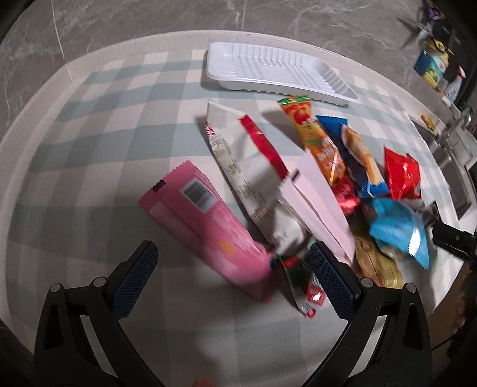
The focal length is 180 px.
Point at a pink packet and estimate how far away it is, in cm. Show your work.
Location: (205, 229)
Edges: (198, 256), (235, 216)
Apparent size = sqrt((235 - 198)^2 + (256 - 216)^2) = 54 px
Physical size ≈ 3.7 cm
Depth = focal length * physical size / apparent size = 180 * 3.7 / 54 = 12.3 cm
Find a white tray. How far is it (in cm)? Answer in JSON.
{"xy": [277, 71], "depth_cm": 30.5}
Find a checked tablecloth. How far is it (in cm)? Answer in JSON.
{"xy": [89, 143], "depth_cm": 18.3}
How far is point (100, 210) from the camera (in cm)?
14.5
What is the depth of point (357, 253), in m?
0.138
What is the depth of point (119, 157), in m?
0.176
